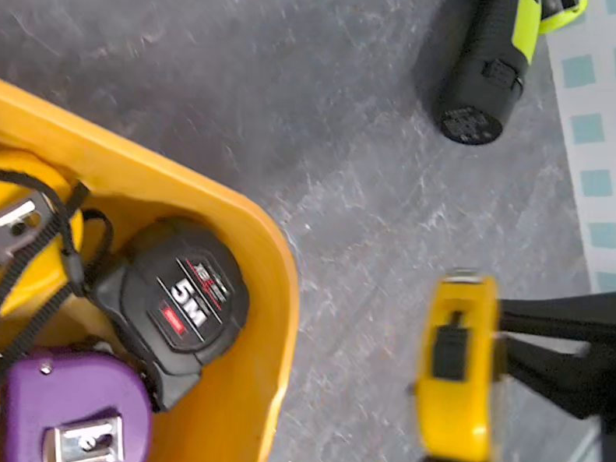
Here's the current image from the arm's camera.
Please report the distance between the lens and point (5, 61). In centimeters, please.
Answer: 21.9 cm
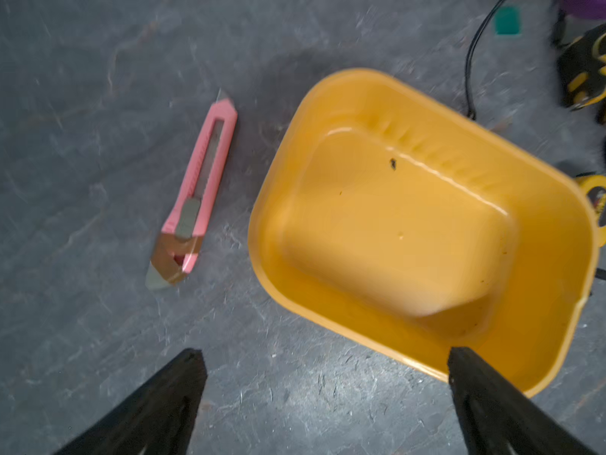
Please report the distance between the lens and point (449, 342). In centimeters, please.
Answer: 23.0 cm
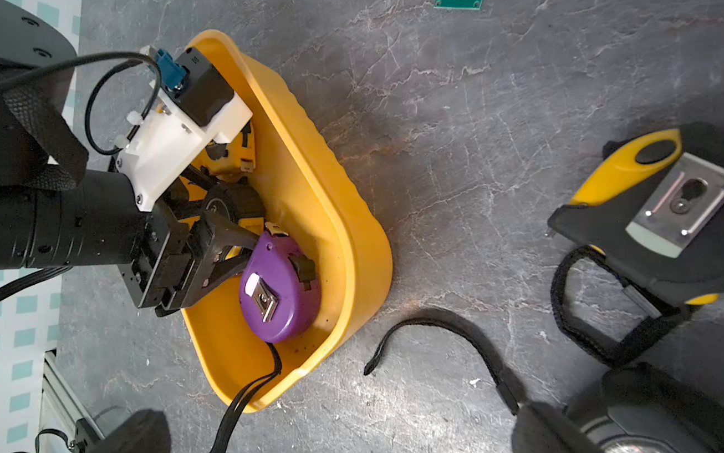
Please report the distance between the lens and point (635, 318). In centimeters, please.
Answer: 18.4 cm
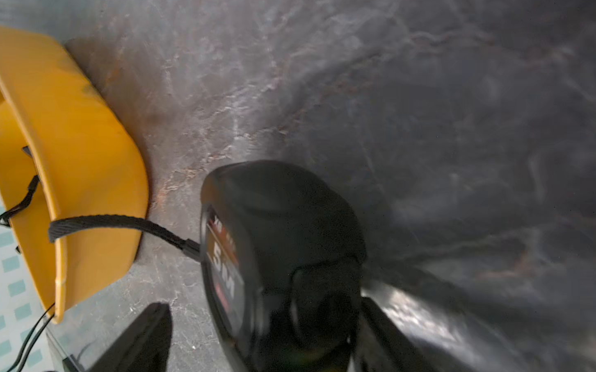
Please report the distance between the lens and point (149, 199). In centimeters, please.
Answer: 20.2 cm
